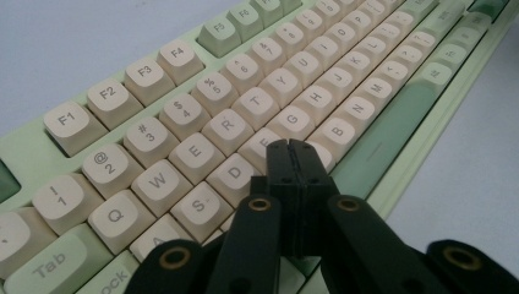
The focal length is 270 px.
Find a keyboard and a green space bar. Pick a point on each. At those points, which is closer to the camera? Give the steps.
Keyboard: pixel (310, 70), depth ≈ 14.1 cm
Green space bar: pixel (359, 170), depth ≈ 11.5 cm
Depths: 11.5 < 14.1
Answer: green space bar
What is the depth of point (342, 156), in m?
0.121
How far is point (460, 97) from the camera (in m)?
0.150
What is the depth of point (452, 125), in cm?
16.5
